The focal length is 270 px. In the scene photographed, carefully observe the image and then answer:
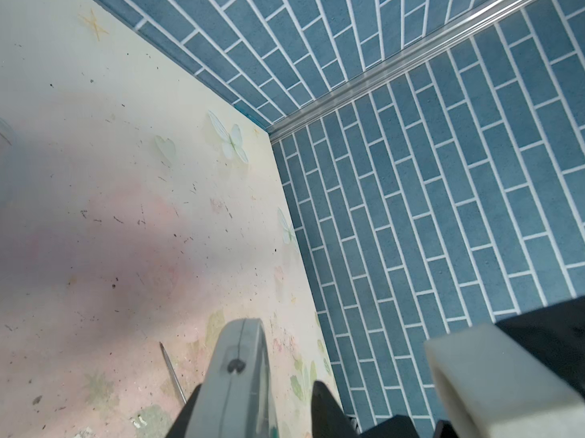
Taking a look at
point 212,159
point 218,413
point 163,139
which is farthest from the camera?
point 212,159

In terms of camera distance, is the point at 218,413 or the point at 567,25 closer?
the point at 218,413

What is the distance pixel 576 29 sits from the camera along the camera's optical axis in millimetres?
570

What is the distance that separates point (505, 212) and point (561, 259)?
0.113m

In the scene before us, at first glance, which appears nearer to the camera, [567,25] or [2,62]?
[2,62]

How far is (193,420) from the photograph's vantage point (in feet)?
0.199

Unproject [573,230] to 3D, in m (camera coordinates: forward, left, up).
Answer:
(0.552, -0.497, -0.022)

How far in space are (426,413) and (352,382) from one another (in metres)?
0.164

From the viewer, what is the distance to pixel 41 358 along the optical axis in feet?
0.502

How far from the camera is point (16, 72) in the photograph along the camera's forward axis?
19.7 centimetres

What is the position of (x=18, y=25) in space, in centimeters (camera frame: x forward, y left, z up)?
(21.1, 23.1, 15.3)

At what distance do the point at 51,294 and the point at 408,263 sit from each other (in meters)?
0.643

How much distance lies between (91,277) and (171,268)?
8.5 centimetres

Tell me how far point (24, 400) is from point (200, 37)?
46.9 centimetres

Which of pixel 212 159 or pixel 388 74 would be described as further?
pixel 388 74

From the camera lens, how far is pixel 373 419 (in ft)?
2.149

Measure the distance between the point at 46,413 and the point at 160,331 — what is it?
0.334ft

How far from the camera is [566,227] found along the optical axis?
0.556 metres

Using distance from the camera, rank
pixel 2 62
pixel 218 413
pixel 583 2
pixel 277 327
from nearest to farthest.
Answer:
1. pixel 218 413
2. pixel 2 62
3. pixel 277 327
4. pixel 583 2

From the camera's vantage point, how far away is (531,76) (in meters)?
0.588

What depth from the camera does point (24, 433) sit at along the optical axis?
0.134 meters

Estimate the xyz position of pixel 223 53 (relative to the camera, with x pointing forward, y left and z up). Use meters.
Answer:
(0.472, 0.122, 0.264)

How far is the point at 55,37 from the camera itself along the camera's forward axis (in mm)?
238
